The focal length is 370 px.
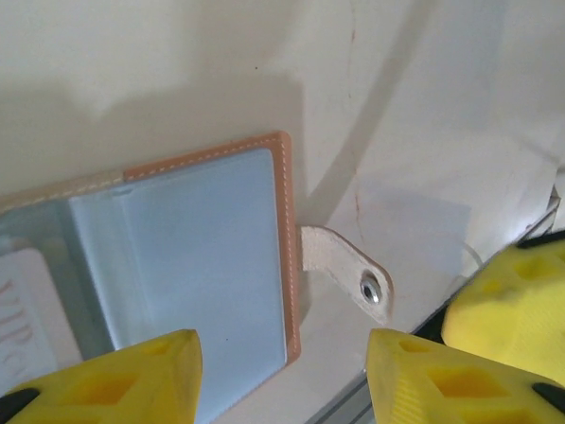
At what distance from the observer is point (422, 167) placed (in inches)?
8.55

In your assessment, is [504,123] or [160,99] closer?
[160,99]

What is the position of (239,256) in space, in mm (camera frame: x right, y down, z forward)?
(-14, 15, 123)

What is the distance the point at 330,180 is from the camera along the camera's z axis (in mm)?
162

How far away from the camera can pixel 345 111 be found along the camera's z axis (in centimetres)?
15.7

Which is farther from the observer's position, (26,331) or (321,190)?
(321,190)

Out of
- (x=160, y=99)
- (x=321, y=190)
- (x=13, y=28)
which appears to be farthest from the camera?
(x=321, y=190)

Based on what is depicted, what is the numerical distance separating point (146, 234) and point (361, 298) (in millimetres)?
76

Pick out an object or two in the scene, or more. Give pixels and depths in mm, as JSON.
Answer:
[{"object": "pale printed credit card", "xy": [12, 309], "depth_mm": 80}]

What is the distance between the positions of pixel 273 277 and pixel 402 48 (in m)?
0.121

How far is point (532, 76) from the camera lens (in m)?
0.310

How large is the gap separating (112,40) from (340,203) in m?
0.112

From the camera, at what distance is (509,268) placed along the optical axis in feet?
0.367

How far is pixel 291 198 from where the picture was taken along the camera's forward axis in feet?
0.448

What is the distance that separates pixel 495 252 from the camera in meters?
0.373

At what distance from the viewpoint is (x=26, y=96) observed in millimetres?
80

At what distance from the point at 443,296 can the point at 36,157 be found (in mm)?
300

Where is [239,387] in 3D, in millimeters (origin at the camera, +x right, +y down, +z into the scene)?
(-16, 66, 140)
